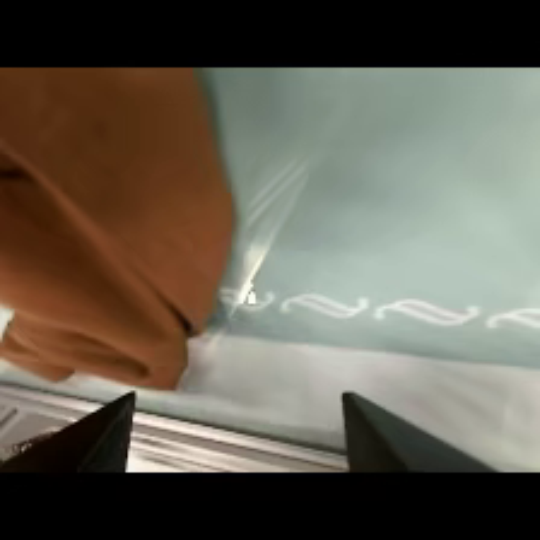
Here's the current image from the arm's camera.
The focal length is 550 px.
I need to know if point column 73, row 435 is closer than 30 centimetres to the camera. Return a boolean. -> true
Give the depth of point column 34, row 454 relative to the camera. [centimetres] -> approx. 14 centimetres
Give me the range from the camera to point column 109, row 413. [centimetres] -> approx. 17 centimetres
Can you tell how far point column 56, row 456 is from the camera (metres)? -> approx. 0.14 metres
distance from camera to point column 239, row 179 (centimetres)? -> approx. 20 centimetres
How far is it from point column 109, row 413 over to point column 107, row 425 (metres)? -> approx. 0.01 metres
